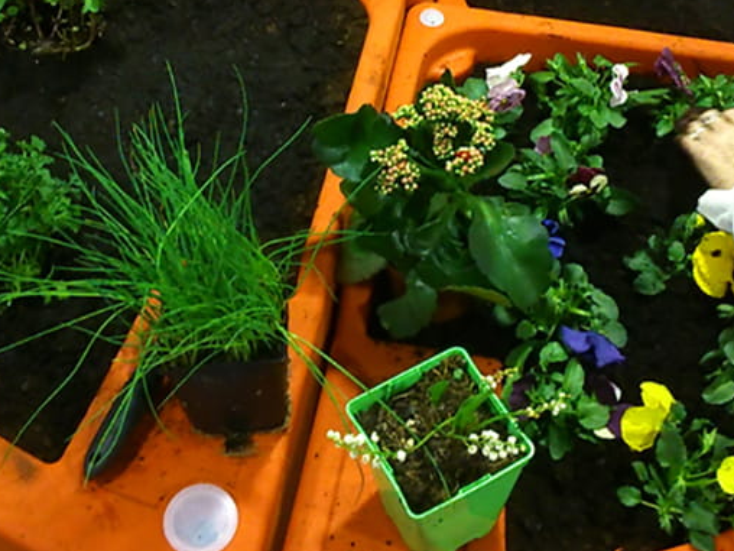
Input: Looking at this photo, what's the depth of the green plastic pot at <468, 499>?
Output: About 104.2 centimetres.
